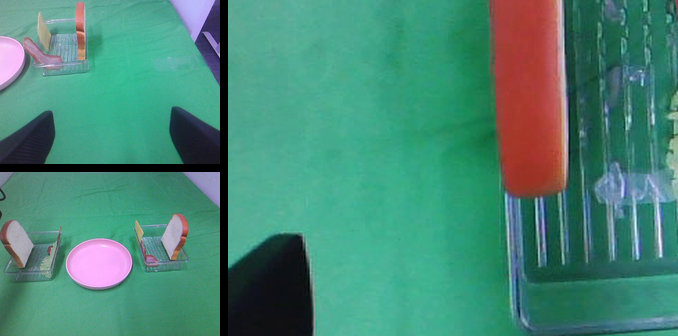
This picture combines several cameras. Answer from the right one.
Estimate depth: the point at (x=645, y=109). 315 millimetres
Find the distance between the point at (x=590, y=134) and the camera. 316 millimetres
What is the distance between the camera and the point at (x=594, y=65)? 314 millimetres
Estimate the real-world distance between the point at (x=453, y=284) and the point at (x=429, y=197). 41 millimetres
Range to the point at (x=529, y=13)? 183 millimetres
